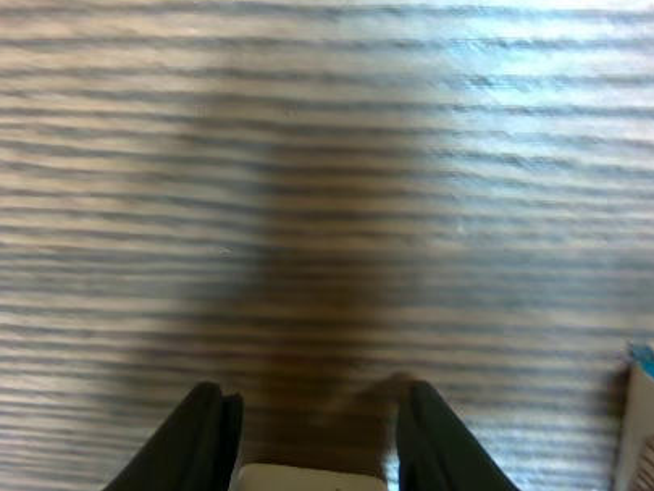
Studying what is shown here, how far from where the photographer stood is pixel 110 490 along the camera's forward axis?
5.9cm

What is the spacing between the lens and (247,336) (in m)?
0.103

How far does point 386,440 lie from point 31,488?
78mm

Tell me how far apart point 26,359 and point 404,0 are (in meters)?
0.102

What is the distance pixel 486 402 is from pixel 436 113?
0.055 metres

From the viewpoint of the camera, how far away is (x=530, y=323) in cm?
9.9

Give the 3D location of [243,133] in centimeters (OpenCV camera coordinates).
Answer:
(-1.6, -2.1, 9.6)

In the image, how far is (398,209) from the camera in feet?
0.316

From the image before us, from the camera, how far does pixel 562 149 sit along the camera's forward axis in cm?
9.3

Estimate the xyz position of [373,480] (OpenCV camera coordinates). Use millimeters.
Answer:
(8, 42, 94)

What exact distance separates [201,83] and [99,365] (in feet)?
0.198

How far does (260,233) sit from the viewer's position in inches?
3.89

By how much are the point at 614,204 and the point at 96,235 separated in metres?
0.096

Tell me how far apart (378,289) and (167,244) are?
4.1 centimetres

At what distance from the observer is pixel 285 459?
0.350 feet

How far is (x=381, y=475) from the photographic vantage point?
10.6 centimetres

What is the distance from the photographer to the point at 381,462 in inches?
4.15

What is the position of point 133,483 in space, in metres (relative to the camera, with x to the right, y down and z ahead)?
(-0.022, 0.027, 0.060)
